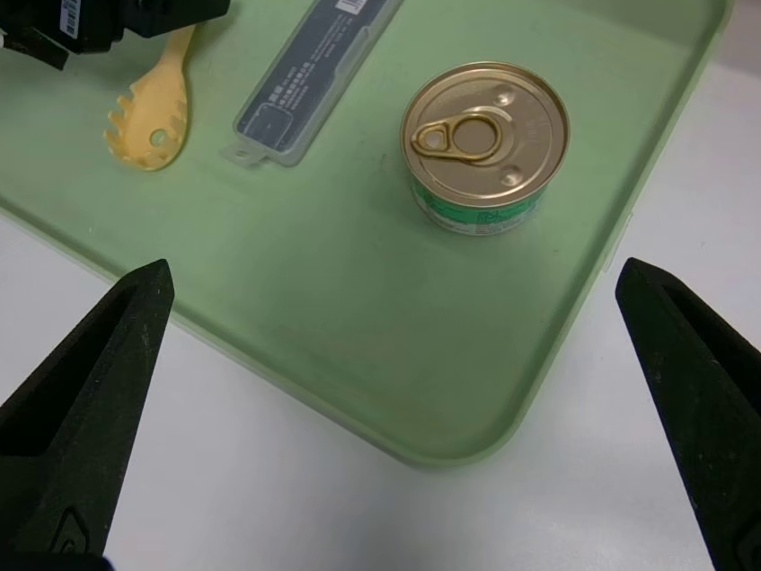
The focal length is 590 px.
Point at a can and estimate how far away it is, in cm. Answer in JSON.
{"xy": [487, 120], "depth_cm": 23.7}
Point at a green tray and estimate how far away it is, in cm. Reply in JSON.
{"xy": [399, 318], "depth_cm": 25.7}
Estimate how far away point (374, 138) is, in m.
0.281
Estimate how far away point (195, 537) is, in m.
0.248
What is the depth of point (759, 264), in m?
0.239
